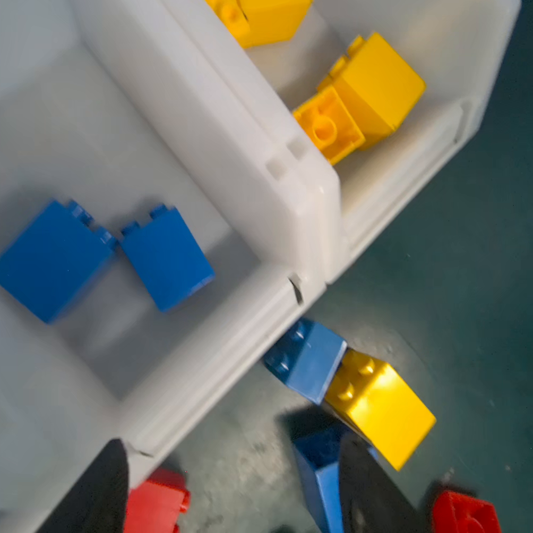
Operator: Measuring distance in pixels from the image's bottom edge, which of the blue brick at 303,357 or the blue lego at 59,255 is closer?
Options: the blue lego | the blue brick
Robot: the blue brick
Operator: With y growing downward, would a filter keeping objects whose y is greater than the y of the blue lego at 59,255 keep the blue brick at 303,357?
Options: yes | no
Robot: yes
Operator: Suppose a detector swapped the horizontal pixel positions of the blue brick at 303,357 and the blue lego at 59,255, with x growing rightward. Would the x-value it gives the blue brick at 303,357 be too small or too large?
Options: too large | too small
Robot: too small
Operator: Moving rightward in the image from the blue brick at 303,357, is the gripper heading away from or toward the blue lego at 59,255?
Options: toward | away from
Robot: away from
